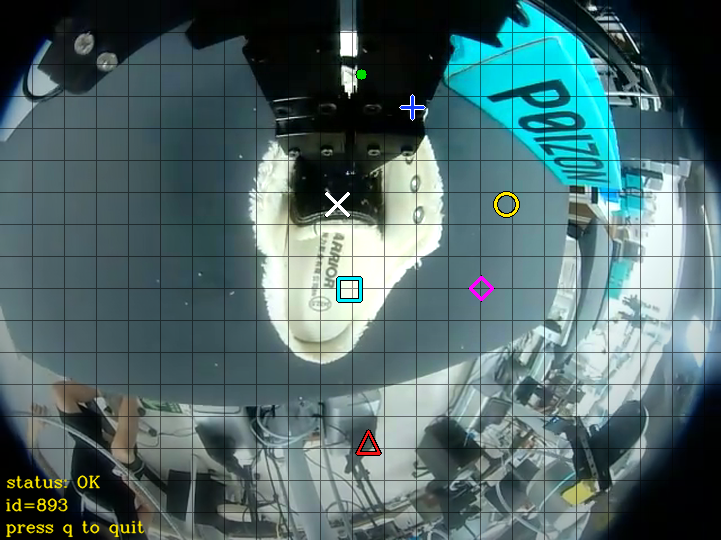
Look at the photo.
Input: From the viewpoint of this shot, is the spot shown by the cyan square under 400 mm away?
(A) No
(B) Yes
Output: (B) Yes
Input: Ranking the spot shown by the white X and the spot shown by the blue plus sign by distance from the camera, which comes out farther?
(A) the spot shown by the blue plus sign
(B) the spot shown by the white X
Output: (B) the spot shown by the white X
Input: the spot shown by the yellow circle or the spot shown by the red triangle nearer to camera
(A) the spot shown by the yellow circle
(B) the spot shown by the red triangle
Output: (A) the spot shown by the yellow circle
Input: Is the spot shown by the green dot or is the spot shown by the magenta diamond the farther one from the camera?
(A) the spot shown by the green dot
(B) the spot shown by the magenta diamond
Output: (B) the spot shown by the magenta diamond
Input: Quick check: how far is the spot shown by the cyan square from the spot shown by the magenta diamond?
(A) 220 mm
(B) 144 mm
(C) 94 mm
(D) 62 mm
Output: (A) 220 mm
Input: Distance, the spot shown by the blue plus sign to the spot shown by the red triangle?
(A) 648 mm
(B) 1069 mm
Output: (B) 1069 mm
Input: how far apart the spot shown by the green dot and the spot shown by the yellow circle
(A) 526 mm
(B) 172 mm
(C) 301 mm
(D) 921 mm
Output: (C) 301 mm
